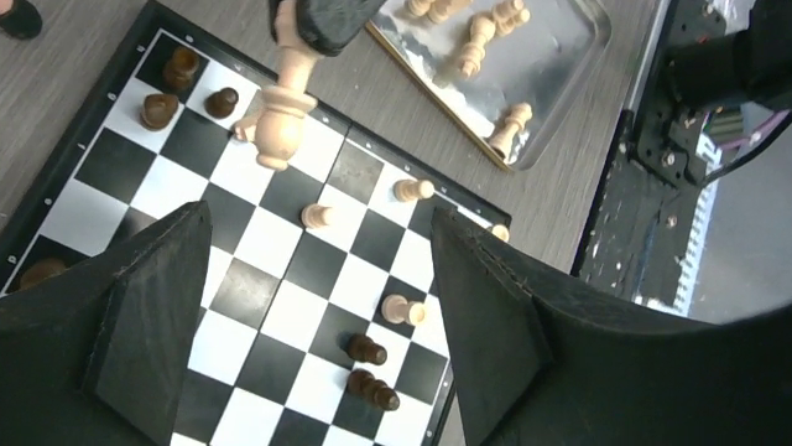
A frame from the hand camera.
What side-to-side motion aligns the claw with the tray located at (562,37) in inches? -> right by 8.0
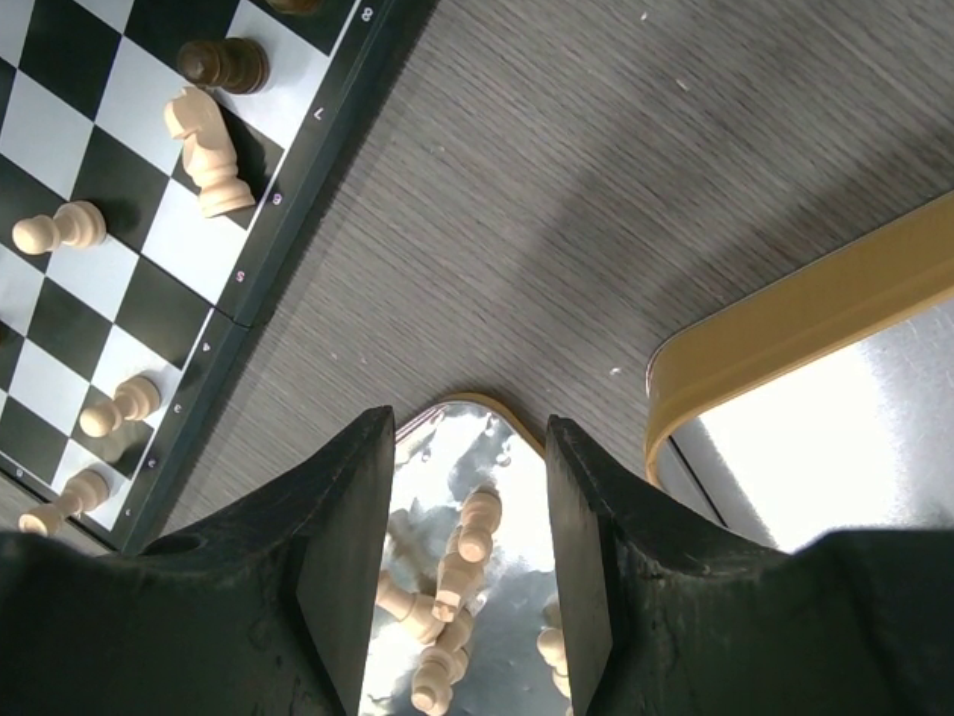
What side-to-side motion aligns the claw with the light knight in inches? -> left by 3.1
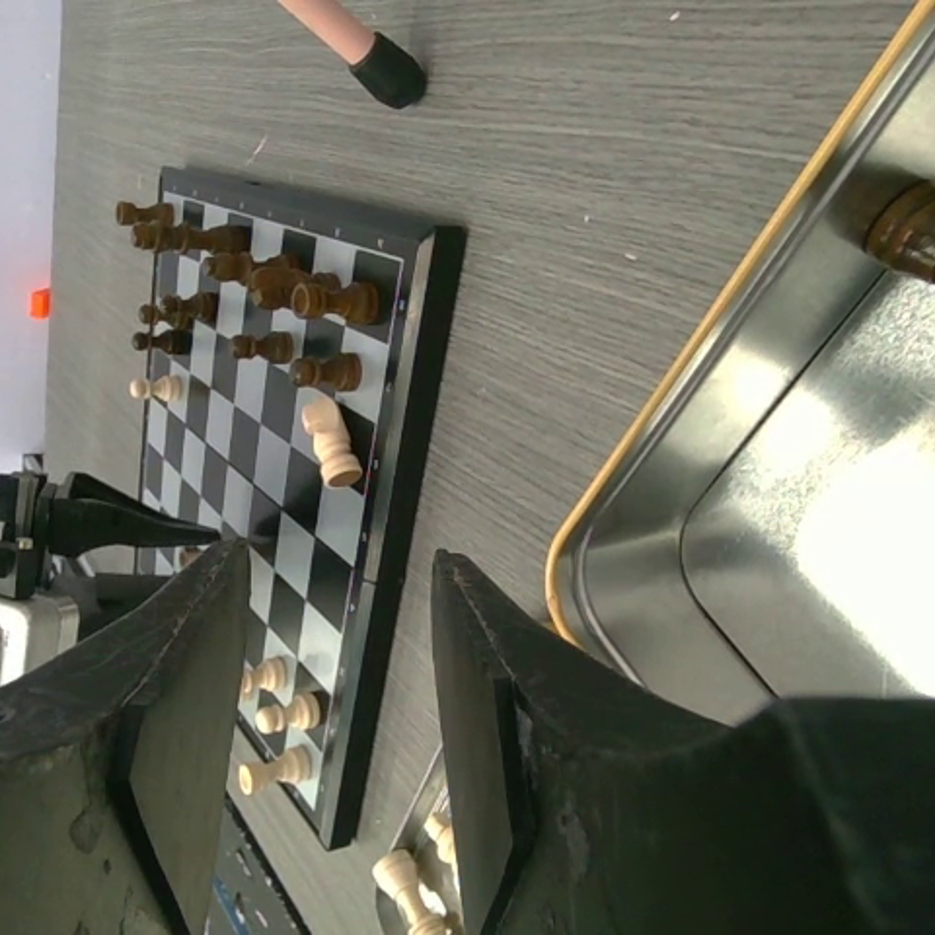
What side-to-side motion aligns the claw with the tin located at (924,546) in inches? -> right by 5.1
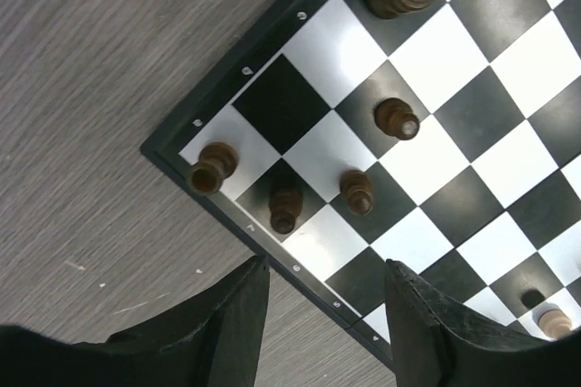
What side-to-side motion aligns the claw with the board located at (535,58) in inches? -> right by 3.6
